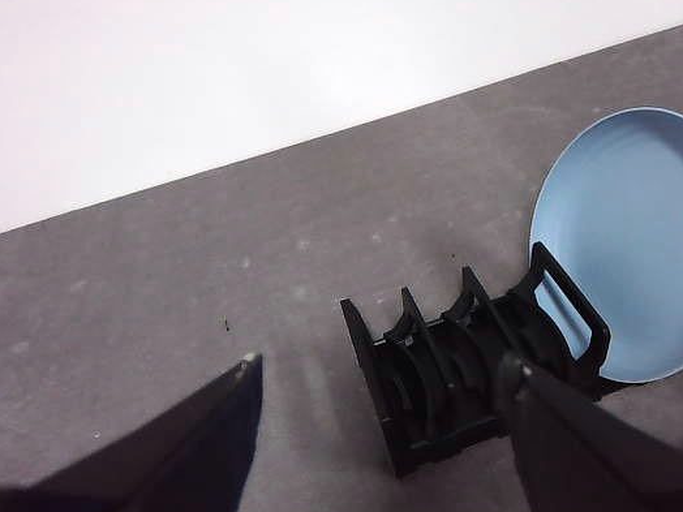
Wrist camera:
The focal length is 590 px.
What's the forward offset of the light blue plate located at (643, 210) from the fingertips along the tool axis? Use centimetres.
Approximately 32.6 centimeters.
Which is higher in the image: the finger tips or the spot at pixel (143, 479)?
The finger tips.
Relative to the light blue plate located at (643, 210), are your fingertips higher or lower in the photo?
Lower.
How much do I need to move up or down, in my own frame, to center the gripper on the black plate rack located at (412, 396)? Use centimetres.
Down by 20.4 centimeters.
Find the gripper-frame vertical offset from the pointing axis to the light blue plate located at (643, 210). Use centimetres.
Down by 5.7 centimeters.
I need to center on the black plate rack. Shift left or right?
Right.
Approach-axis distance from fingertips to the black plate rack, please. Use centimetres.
Approximately 29.2 centimeters.
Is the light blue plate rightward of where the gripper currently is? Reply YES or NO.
YES.
